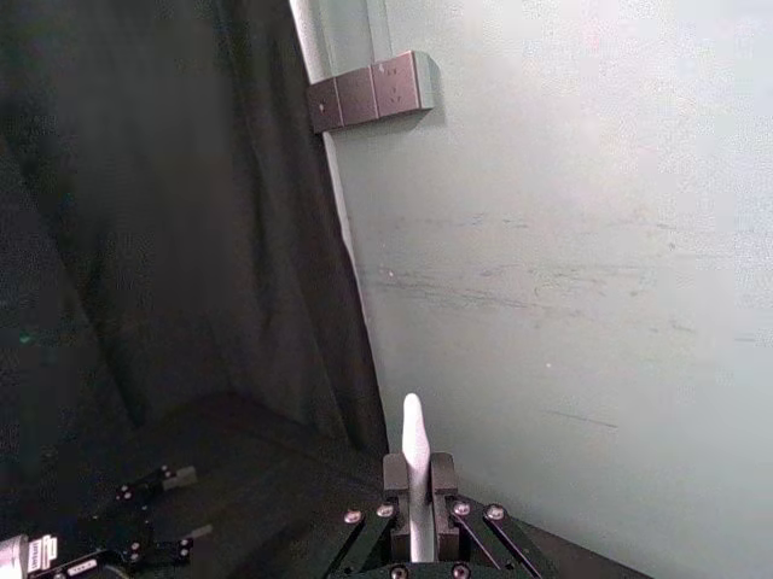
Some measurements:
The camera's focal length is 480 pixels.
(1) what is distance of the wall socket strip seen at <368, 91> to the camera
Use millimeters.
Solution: Roughly 804 millimeters
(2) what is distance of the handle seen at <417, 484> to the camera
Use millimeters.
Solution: Roughly 148 millimeters
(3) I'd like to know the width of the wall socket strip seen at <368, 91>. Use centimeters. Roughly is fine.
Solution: Roughly 9 centimeters
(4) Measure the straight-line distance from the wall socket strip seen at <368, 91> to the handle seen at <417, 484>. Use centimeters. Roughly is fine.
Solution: Roughly 77 centimeters
